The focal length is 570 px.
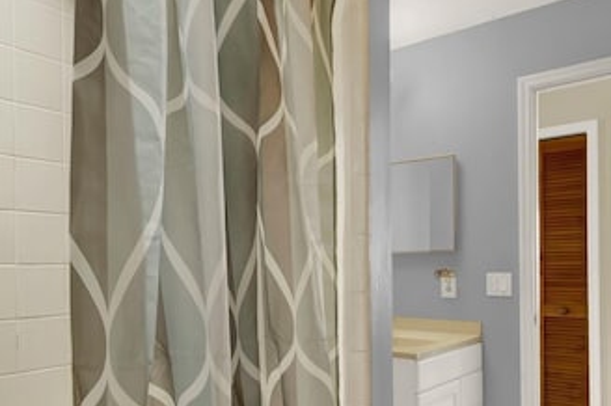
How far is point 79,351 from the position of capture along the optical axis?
2.54 feet

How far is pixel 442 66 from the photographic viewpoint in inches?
131

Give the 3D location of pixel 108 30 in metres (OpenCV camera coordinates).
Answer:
(-0.30, -0.26, 0.87)

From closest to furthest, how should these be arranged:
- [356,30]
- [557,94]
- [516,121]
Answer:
[356,30]
[516,121]
[557,94]

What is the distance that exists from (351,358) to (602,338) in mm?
2979

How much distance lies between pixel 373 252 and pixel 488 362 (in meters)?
1.91

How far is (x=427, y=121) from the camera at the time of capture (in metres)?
3.34

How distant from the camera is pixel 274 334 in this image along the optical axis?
1157 millimetres

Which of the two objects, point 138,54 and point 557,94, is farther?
point 557,94

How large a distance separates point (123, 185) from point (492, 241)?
8.27ft

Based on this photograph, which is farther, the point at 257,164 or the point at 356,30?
the point at 356,30

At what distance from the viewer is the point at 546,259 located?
13.3 ft

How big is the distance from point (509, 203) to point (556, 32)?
82 centimetres

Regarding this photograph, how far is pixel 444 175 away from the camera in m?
3.20

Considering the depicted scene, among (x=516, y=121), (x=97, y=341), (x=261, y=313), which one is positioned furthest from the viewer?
(x=516, y=121)

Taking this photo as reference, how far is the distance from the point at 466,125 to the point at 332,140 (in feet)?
6.59

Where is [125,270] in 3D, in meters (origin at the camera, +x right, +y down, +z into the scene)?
(-0.27, 0.10, 0.83)

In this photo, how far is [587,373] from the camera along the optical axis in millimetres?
3755

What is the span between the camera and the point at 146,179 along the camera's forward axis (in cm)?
86

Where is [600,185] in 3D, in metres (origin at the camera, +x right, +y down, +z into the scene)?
(1.76, -0.08, 3.82)

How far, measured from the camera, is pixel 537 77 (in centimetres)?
303

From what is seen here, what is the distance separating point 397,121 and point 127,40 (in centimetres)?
269

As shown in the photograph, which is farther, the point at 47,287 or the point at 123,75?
the point at 47,287
